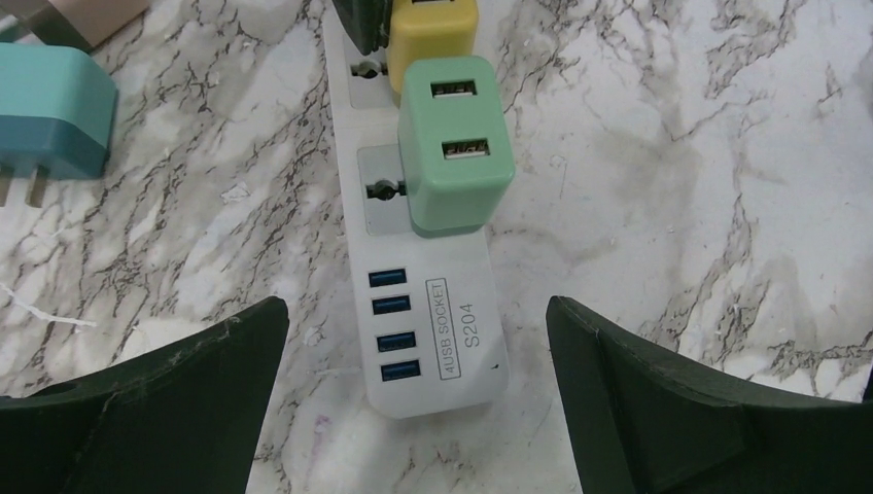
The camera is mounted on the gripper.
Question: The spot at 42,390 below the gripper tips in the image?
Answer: Yes.

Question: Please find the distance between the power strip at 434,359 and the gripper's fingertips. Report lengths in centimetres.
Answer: Something like 1.8 centimetres.

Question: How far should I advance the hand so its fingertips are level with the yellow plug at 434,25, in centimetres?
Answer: 4.7 centimetres.

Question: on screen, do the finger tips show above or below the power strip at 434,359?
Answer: The finger tips appear above the power strip at 434,359 in the photo.

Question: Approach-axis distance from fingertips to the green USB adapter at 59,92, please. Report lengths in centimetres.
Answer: The green USB adapter at 59,92 is 6.9 centimetres ahead.

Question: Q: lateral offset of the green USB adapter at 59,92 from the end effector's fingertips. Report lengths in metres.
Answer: That's 0.133 metres to the left.

